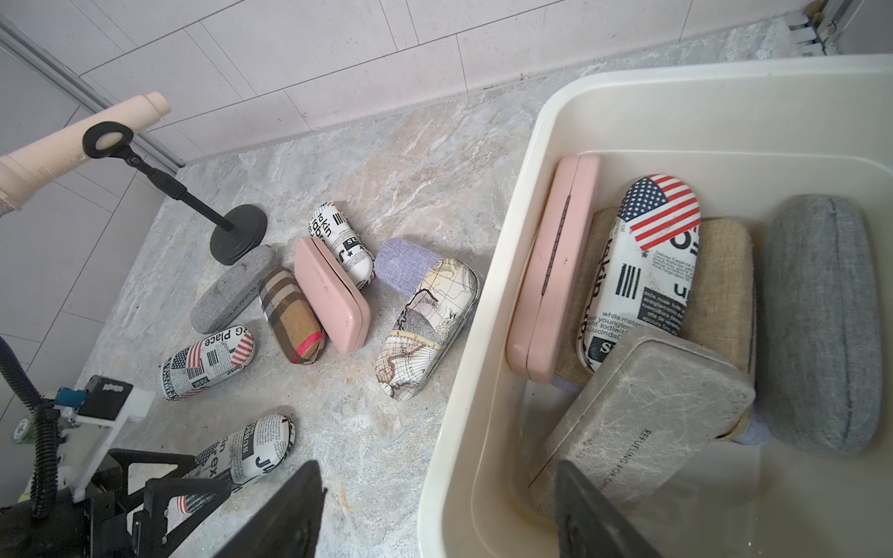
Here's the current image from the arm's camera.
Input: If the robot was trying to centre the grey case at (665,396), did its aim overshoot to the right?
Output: No
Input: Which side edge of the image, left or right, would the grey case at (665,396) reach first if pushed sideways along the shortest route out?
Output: Right
